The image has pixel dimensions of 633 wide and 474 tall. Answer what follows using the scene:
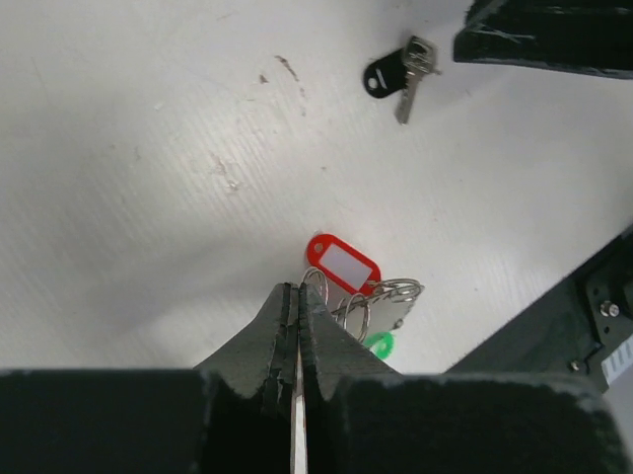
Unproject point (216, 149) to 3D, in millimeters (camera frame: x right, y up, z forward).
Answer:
(-55, 48, 240)

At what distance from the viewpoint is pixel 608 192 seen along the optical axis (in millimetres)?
364

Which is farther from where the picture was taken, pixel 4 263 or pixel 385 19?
pixel 385 19

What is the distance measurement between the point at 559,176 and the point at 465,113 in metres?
0.102

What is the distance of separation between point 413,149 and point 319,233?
0.085m

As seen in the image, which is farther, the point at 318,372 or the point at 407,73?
the point at 407,73

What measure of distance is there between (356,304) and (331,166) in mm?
89

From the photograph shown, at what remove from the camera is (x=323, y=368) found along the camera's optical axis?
0.253ft

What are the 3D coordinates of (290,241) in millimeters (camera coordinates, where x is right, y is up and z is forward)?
(-16, -3, 263)

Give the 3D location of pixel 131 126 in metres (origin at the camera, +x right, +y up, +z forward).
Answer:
(-0.095, 0.057, 0.222)

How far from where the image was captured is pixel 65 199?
21.4 centimetres

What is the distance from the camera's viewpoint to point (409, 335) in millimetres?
304

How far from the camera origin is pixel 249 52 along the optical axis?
24.1 centimetres

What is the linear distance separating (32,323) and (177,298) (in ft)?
0.232

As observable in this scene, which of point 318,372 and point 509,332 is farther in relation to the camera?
point 509,332

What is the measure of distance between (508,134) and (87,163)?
0.898 feet

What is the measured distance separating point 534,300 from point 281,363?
317mm

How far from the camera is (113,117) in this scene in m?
0.219

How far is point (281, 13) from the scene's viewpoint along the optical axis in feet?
0.805

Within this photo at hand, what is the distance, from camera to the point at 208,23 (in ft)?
0.758

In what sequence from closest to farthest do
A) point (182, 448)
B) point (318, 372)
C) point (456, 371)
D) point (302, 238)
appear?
1. point (182, 448)
2. point (318, 372)
3. point (302, 238)
4. point (456, 371)

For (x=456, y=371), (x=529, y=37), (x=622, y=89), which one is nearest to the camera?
(x=529, y=37)

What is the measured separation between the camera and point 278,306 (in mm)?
116
